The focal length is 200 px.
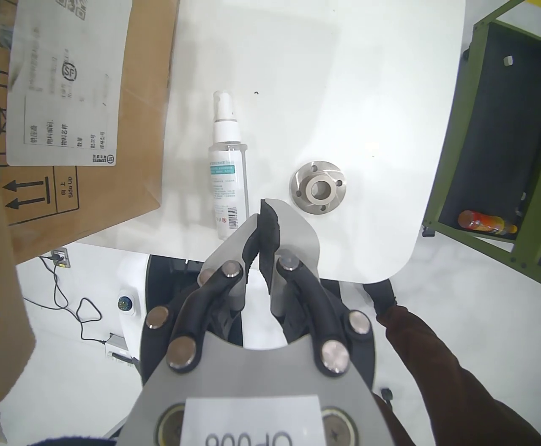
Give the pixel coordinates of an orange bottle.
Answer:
(486, 221)

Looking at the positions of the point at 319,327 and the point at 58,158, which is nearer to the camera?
the point at 319,327

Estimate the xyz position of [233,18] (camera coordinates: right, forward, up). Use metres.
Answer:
(-0.029, 0.183, 0.192)

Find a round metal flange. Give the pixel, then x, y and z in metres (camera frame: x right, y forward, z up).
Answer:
[318,188], at (0.054, 0.203, 0.029)

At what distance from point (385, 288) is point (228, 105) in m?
0.922

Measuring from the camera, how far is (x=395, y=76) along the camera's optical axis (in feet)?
0.594

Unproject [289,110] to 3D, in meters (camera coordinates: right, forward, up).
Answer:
(0.026, 0.201, 0.108)

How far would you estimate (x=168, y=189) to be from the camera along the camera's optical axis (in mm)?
239

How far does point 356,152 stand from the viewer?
0.204 m

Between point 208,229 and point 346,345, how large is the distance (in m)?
0.209

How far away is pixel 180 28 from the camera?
0.191 m

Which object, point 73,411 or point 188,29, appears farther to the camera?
point 73,411

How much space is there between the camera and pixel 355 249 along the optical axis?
232 mm

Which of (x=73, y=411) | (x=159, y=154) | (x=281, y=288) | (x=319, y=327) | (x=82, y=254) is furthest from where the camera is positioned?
(x=73, y=411)

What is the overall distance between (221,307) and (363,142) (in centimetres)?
20.2

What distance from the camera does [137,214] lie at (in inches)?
8.00

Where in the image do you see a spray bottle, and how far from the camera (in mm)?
(226, 177), 190 mm

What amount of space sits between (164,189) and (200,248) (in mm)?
82

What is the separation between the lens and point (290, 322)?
0.085 m

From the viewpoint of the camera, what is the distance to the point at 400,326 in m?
0.675
